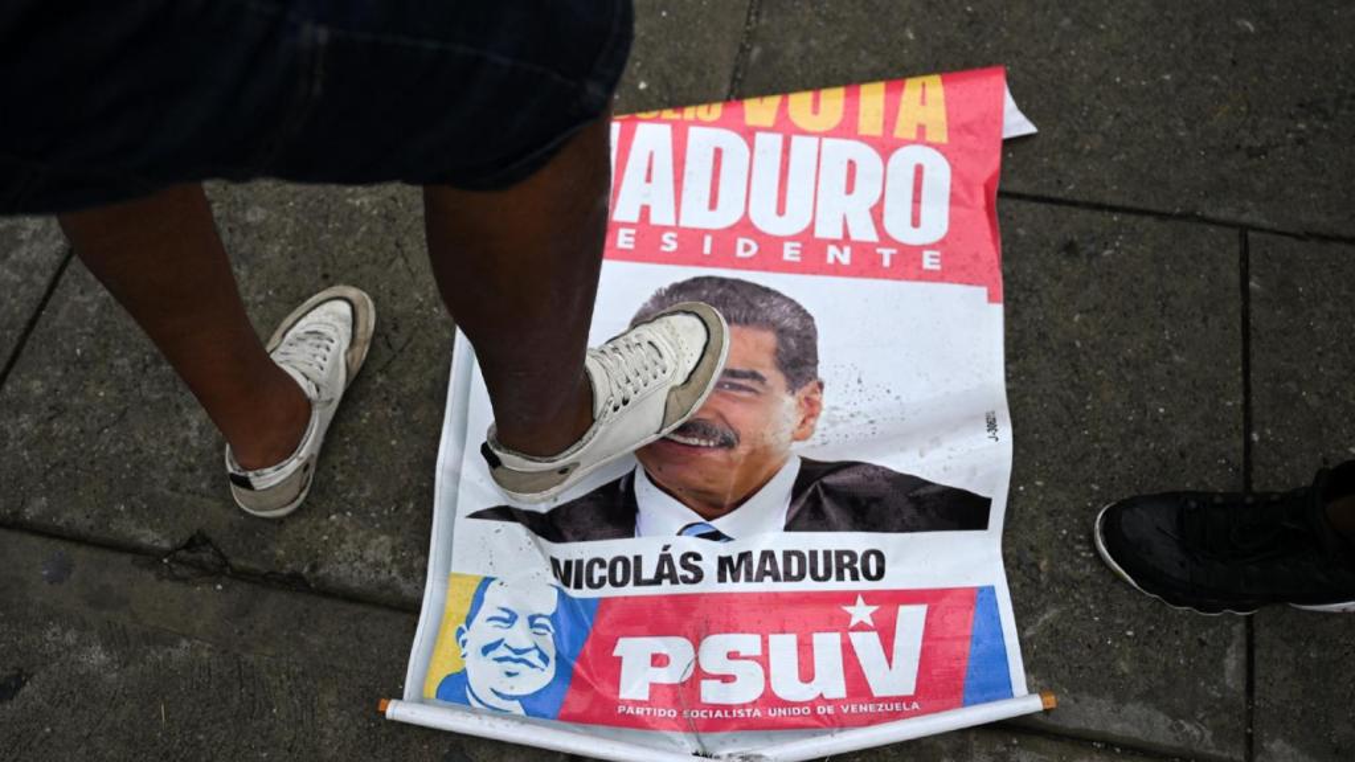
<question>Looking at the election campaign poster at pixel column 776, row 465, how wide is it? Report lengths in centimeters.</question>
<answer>Something like 62.5 cm.</answer>
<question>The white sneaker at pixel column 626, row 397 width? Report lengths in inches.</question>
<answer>Something like 4.3 in.</answer>
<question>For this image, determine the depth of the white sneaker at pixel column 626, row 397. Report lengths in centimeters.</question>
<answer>Somewhere near 124.9 cm.</answer>
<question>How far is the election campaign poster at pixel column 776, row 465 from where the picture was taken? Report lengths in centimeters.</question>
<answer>Its depth is about 136.4 cm.</answer>
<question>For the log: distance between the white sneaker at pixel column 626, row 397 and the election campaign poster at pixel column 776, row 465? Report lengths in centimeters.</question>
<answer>Best guess: 20.5 cm.</answer>
